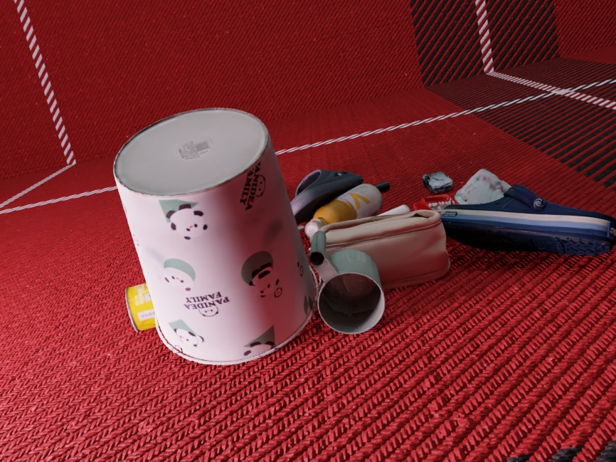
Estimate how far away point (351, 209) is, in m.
1.173
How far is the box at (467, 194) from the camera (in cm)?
111.3
